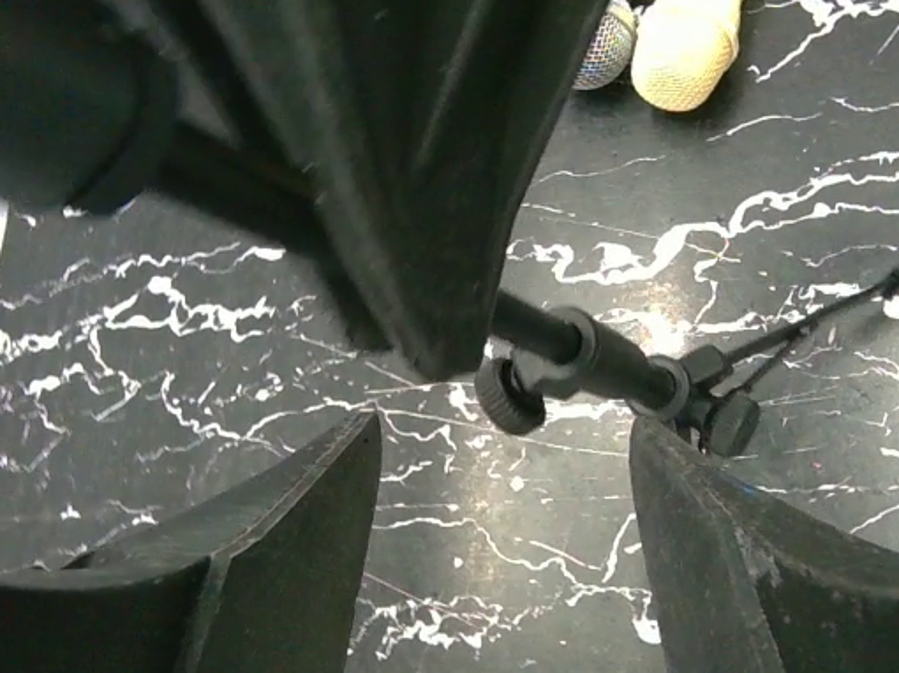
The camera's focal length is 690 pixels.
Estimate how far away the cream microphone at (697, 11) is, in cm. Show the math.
Real size: about 4.1 cm
Opposite edges: (655, 1), (739, 21)
Size in pixels = sqrt((739 - 655)^2 + (21 - 1)^2) = 86 px
Distance from the camera = focal length * real size / size in pixels = 690 * 4.1 / 86 = 32.9 cm
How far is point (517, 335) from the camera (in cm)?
14.4
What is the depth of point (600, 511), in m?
0.322
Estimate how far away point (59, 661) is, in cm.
4.8
